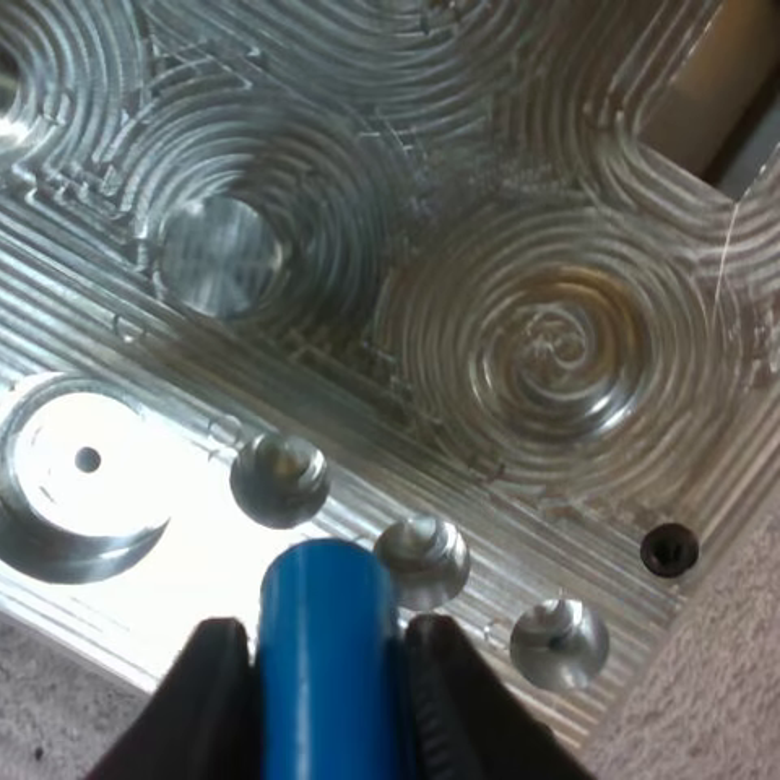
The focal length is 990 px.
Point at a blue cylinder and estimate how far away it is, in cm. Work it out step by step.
Pixel: (330, 658)
Edges: (259, 665), (402, 657)
Apparent span = √((402 − 259)² + (665 − 657)²) = 143 px
Physical span ≈ 1.4 cm
Distance = focal length × physical span ÷ apparent span = 990 × 1.4 ÷ 143 = 9.7 cm
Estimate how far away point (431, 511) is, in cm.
18.4
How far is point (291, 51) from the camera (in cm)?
16.9
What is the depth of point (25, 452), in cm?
18.8
